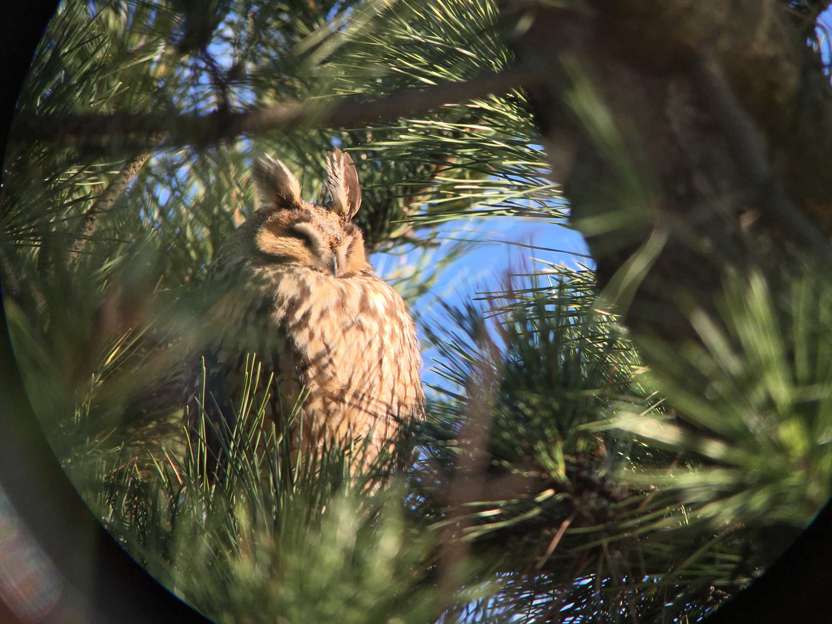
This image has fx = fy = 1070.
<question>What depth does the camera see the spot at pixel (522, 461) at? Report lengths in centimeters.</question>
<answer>57.2 centimeters</answer>
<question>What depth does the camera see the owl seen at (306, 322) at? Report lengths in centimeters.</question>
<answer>89.1 centimeters</answer>
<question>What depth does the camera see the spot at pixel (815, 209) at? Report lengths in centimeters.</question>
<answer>55.7 centimeters</answer>
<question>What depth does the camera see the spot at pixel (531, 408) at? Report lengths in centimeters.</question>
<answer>56.9 centimeters</answer>
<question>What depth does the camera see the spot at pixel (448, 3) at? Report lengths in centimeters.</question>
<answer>64.2 centimeters</answer>
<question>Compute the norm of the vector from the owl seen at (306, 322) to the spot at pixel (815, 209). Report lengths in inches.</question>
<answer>17.8 inches</answer>
